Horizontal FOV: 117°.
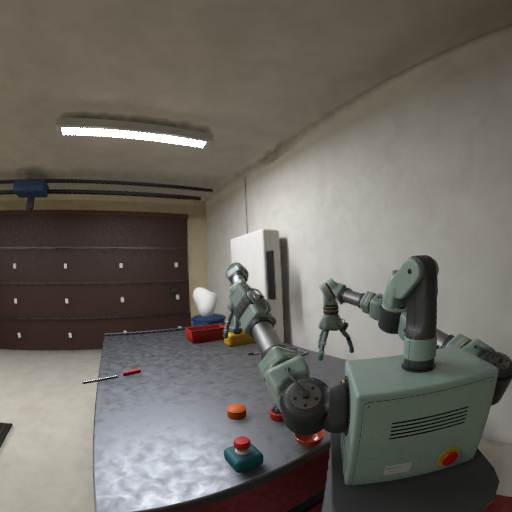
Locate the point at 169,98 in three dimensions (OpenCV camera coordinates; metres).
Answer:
(-0.915, -1.666, 2.173)

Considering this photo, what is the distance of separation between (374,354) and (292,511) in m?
1.75

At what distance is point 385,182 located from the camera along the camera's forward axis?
2074mm

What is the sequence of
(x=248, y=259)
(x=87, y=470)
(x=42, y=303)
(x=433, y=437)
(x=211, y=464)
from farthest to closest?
(x=42, y=303) > (x=248, y=259) > (x=87, y=470) > (x=211, y=464) > (x=433, y=437)

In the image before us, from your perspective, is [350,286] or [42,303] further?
[42,303]

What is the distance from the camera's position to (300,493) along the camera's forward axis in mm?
1109

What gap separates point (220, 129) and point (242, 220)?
1.83m

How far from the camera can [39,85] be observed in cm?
136.5

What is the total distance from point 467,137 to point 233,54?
206.8cm

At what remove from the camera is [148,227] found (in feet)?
17.01

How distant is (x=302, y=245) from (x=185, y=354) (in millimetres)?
1910

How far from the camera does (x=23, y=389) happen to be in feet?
6.54

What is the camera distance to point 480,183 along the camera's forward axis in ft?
4.26

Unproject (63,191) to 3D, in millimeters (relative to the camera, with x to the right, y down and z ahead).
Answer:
(-3343, -1120, 3344)

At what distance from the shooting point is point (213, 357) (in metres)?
1.90

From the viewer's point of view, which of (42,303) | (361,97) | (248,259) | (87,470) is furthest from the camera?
(42,303)

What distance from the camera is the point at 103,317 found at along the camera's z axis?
4.43m

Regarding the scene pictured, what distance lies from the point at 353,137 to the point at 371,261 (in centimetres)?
133.6

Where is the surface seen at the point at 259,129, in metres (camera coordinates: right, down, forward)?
(0.046, -1.652, 2.982)

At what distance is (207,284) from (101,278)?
248.8 cm

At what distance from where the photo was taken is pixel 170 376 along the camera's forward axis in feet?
4.83

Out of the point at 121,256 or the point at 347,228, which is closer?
the point at 347,228

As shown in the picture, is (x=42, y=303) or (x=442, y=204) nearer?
(x=442, y=204)
